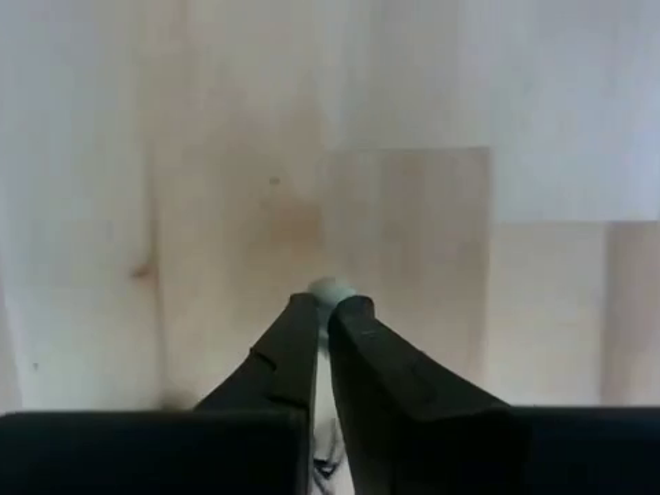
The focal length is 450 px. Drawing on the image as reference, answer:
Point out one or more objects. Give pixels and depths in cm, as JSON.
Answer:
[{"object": "pale grey-white trinket", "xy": [327, 290], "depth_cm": 11.7}]

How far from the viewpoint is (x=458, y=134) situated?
113 millimetres

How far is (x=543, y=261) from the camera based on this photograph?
120 millimetres

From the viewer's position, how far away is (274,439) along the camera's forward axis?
0.036 meters

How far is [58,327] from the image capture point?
11.7 cm

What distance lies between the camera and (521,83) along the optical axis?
0.111 meters

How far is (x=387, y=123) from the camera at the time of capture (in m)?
0.111

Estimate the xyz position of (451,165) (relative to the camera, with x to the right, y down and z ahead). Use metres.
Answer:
(0.030, -0.020, 0.114)

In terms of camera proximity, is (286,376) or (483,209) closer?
(286,376)

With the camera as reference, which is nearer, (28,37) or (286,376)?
(286,376)

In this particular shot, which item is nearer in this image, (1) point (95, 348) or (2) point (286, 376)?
(2) point (286, 376)

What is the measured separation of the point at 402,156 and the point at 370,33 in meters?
0.030

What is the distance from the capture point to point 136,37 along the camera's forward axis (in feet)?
0.342

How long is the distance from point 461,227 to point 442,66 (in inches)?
1.56

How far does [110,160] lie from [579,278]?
0.410 ft

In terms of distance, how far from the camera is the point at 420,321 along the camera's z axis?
0.122m

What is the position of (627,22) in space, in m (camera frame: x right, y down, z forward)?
(0.069, -0.053, 0.110)

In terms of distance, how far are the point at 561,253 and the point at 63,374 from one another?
0.456ft
